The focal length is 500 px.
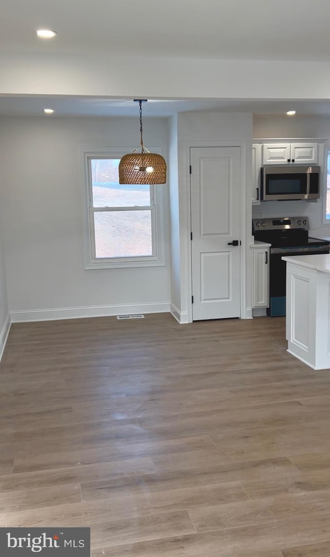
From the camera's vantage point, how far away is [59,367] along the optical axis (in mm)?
4617

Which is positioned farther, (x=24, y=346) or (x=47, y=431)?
(x=24, y=346)

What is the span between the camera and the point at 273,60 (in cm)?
392

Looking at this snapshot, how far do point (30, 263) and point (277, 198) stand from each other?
3167mm

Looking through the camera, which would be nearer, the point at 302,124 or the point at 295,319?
the point at 295,319

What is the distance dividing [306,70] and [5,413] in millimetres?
3525

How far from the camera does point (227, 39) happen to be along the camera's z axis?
333 cm

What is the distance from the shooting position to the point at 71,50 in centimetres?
352

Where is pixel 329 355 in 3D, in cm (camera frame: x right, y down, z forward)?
(143, 67, 436)

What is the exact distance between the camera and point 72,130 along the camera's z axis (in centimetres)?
602

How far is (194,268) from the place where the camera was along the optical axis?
598 centimetres

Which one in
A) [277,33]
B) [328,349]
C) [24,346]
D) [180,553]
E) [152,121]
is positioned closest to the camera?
[180,553]

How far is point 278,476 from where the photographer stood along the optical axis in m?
2.75

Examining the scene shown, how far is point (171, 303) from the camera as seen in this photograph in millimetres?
6531

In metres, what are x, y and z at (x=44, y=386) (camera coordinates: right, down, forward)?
(-1.00, 0.89, 4.15)

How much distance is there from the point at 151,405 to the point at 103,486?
3.53 feet

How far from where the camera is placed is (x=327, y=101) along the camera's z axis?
421 centimetres

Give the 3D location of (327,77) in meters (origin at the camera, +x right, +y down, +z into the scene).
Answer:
(1.32, -1.63, 4.07)

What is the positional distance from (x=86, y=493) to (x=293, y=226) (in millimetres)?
4996

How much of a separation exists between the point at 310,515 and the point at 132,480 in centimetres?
94

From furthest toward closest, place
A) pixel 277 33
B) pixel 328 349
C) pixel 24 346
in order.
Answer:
pixel 24 346
pixel 328 349
pixel 277 33

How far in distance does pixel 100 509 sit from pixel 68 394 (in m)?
1.57

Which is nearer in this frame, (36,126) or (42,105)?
(42,105)
